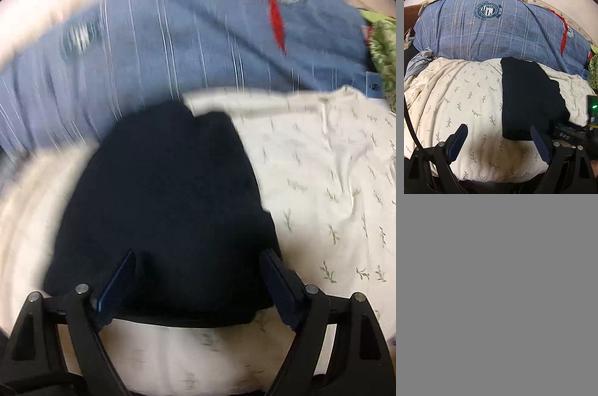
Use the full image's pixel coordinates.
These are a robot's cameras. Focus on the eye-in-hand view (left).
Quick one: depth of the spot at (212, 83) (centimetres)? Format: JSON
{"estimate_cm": 38.6}

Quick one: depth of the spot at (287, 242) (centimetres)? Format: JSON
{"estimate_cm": 17.6}

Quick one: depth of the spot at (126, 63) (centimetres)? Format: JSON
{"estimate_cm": 35.4}

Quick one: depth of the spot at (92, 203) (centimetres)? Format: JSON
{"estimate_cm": 18.6}

